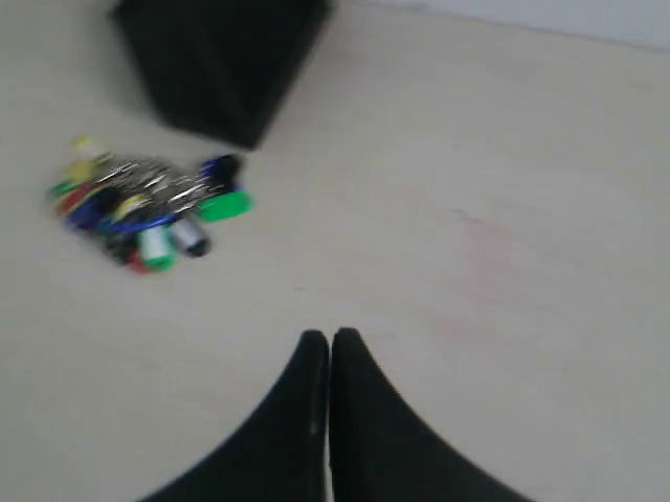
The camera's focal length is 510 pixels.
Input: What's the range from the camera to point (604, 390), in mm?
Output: ~332 millimeters.
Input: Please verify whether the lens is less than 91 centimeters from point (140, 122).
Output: Yes.
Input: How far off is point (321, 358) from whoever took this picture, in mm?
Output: ~100 millimeters.
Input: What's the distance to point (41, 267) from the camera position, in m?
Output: ~0.446 meters.
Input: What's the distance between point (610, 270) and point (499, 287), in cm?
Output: ~7.9 centimeters.
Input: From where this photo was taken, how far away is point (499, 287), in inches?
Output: ~15.0 inches.
